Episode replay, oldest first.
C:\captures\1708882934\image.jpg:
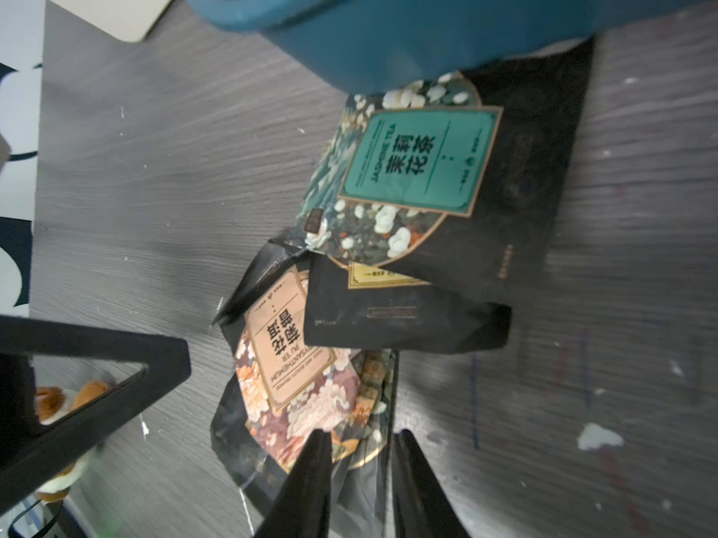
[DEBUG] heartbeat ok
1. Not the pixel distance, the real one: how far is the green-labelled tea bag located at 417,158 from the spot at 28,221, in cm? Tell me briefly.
Roughly 61.1 cm.
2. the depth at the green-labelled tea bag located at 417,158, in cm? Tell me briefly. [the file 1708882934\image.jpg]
That's 9.8 cm.
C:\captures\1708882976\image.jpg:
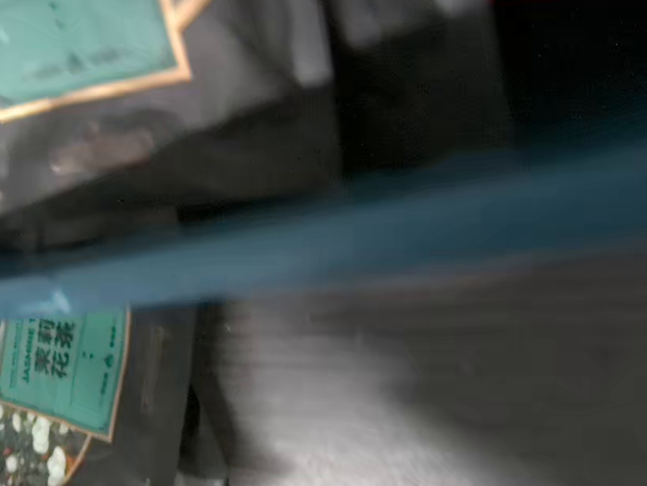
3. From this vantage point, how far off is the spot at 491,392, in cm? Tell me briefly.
Its depth is about 11.3 cm.
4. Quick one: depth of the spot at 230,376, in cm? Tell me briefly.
The spot at 230,376 sits about 13.6 cm away.
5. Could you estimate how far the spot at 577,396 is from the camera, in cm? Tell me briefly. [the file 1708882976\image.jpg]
10.8 cm, roughly.
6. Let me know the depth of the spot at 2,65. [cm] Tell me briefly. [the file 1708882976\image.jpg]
About 7.6 cm from the camera.
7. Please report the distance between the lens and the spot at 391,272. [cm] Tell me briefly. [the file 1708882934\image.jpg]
Looks like 9.8 cm.
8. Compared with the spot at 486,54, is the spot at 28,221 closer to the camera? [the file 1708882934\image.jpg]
no
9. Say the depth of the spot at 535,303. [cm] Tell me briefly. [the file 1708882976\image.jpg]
About 10.8 cm.
